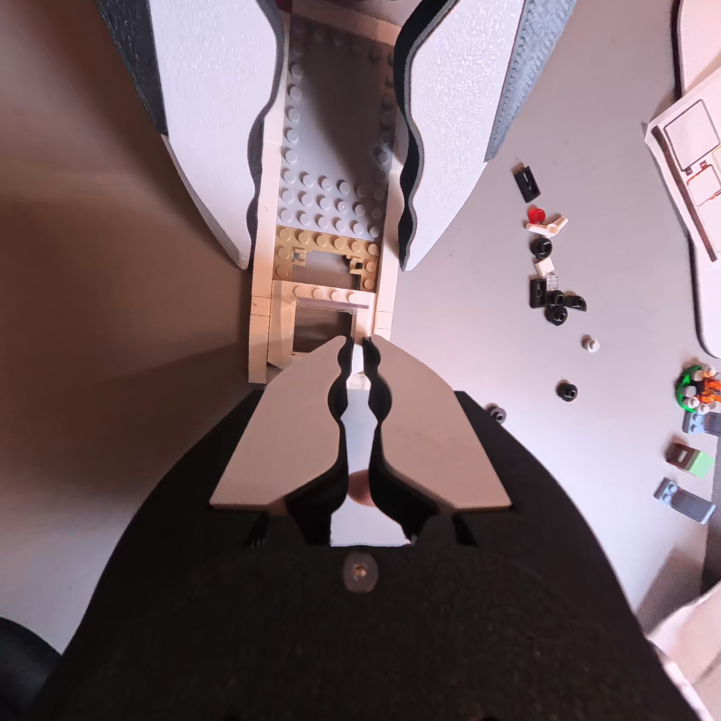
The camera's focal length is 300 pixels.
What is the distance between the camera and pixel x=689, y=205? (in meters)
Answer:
About 0.179 m.
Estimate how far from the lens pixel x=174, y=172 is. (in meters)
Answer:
I'd say 0.128 m.
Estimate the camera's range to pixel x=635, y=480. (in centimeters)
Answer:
20.9 cm.
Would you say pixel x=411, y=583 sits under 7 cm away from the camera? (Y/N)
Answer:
Y
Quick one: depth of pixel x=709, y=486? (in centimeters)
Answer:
Approximately 22.5 cm.
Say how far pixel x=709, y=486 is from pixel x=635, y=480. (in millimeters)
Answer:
Approximately 73 mm.
